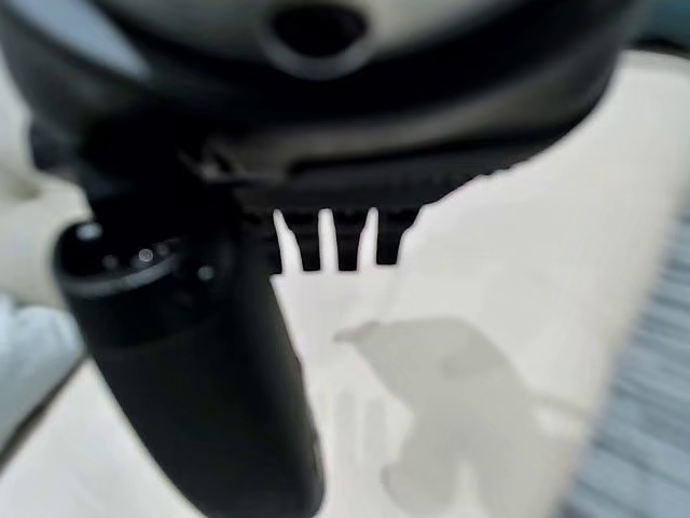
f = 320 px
Prompt: How much farther off is pixel column 454, row 375 than pixel column 329, row 187 in mm?
Response: 177mm.

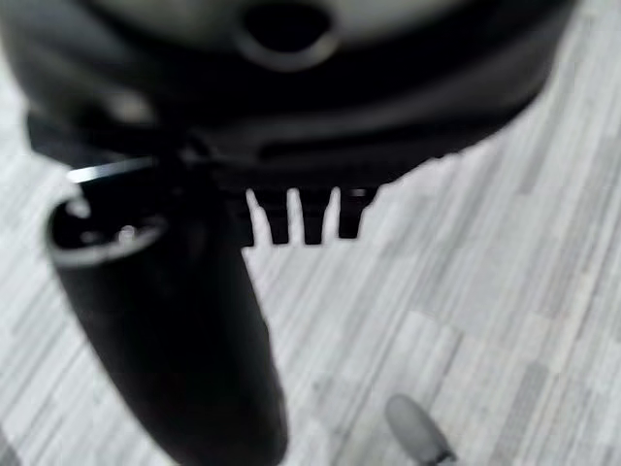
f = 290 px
Prompt: How much farther off is pixel column 315, row 384 than pixel column 154, row 283 in mm?
Response: 623mm.

